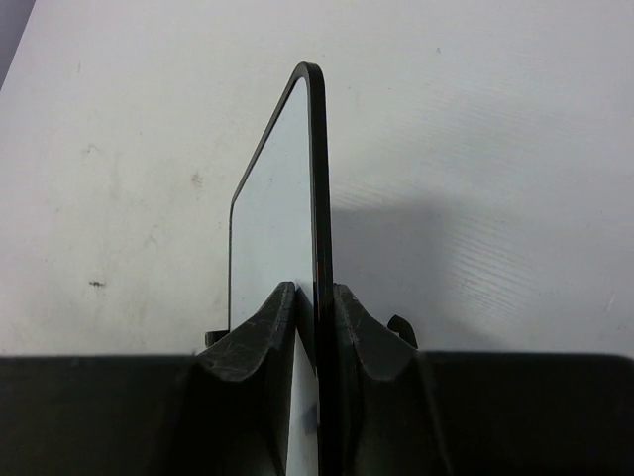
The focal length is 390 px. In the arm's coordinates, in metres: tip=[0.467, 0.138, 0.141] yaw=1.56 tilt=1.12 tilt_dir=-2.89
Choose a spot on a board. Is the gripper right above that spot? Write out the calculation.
Board: at (272, 208)
Where the gripper would land: (403, 297)
Gap right in the picture ≈ -0.028 m
Gap up in the picture ≈ 0.038 m
Picture right, in the arm's axes = (cos(yaw), sin(yaw)) = (cos(1.56), sin(1.56)) = (0.011, 1.000)
Picture up, in the arm's axes = (-sin(yaw), cos(yaw)) = (-1.000, 0.011)
Move = gap right × picture right + gap up × picture up = -0.028 × (0.011, 1.000) + 0.038 × (-1.000, 0.011) = (-0.038, -0.028) m
New position = tip + move = (0.467, 0.138) + (-0.038, -0.028) = (0.429, 0.110) m
Length of the move = √((-0.038)² + (-0.028)²) = 0.047 m
Lined up (within 0.02 m)? 0.047 ≥ 0.02, so no
